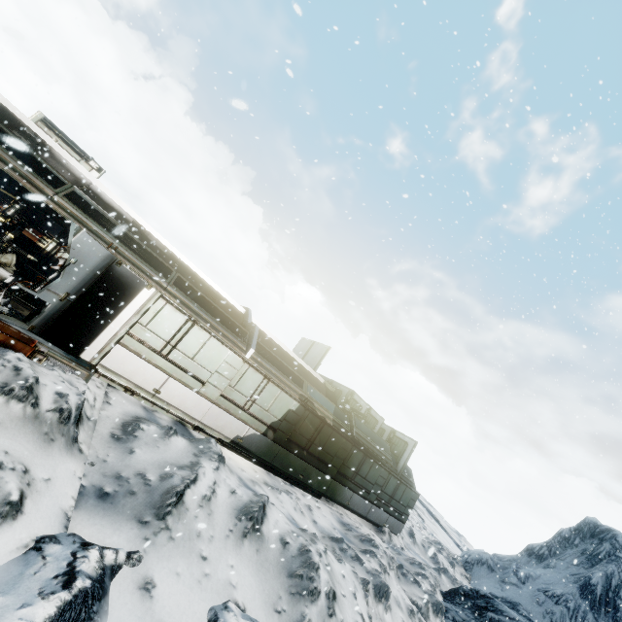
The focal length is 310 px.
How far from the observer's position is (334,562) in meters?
8.48

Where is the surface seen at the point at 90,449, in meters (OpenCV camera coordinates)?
(-4.48, 2.82, 6.33)

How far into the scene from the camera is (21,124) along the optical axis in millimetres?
9312

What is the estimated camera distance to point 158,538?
545cm

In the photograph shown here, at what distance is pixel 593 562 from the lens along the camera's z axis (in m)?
24.9

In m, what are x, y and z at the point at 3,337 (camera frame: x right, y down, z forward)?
(-6.37, 0.55, 6.45)

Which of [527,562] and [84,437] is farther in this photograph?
[527,562]

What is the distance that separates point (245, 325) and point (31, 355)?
7356 millimetres

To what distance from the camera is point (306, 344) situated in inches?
888

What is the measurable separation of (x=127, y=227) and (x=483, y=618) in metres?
21.2

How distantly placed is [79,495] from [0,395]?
2.09 meters

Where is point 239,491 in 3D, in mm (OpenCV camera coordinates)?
(-1834, 4628, 7984)

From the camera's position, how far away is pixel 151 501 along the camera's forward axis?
5.93 metres

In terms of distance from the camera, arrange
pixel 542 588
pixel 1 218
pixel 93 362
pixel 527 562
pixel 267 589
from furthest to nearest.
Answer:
pixel 527 562 → pixel 542 588 → pixel 1 218 → pixel 93 362 → pixel 267 589

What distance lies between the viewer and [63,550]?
13.8ft

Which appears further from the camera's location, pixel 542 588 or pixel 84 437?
pixel 542 588

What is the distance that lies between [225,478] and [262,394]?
3.92 m

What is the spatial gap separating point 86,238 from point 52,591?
7068 millimetres

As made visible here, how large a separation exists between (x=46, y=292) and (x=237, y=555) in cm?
754

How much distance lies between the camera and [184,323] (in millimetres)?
9875

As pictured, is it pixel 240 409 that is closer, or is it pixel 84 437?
pixel 84 437

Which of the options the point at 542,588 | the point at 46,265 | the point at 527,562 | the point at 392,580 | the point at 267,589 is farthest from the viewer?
the point at 527,562

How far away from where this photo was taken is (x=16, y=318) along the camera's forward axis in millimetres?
7613
